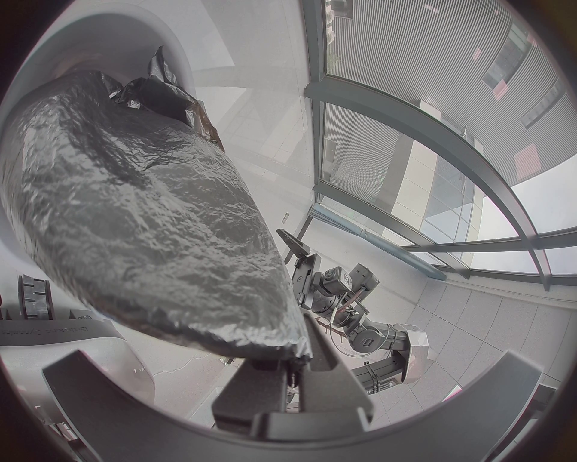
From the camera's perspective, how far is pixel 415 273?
2487mm

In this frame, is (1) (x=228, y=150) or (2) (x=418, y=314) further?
(2) (x=418, y=314)

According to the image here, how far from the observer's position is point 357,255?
275.1 centimetres

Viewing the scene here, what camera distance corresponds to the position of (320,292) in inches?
9.31

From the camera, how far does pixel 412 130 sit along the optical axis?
532mm

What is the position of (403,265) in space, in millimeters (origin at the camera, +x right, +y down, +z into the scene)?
(2193, 637, 2557)

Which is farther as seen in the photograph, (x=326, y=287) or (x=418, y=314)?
(x=418, y=314)

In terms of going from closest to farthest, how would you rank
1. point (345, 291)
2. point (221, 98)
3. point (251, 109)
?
point (345, 291) → point (221, 98) → point (251, 109)

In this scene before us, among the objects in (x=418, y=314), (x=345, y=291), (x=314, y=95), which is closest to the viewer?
(x=345, y=291)

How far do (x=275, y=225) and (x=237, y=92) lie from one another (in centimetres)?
111.7

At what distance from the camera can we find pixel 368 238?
255.3 cm

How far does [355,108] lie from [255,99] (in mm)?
491

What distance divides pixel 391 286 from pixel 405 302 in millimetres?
492

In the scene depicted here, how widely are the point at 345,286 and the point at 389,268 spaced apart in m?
3.062

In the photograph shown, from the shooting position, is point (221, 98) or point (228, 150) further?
point (228, 150)

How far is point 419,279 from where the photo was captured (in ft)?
8.050

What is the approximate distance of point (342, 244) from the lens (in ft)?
9.298

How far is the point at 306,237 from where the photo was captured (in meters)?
2.970

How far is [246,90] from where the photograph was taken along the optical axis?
37.3cm

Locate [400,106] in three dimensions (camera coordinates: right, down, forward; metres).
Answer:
(0.541, -0.611, 0.525)

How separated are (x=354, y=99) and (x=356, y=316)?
0.865 meters

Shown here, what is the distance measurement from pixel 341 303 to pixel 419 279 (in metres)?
3.439

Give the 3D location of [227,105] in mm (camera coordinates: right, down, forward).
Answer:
(-177, -366, 355)
